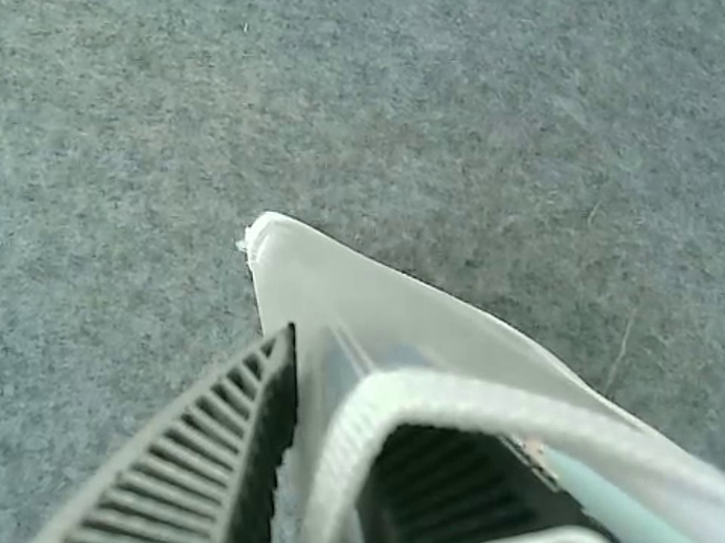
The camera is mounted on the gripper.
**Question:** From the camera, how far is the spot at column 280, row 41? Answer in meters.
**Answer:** It's about 0.374 meters away.

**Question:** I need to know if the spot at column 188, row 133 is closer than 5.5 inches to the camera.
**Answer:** no

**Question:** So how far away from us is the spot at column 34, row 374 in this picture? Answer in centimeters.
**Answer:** 29.0 centimeters or so.

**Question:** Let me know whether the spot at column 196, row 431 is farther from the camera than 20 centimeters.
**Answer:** no

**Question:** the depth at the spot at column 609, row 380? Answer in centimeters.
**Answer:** It's about 31.4 centimeters away.

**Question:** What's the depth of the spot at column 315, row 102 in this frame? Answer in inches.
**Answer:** It's about 14.3 inches away.

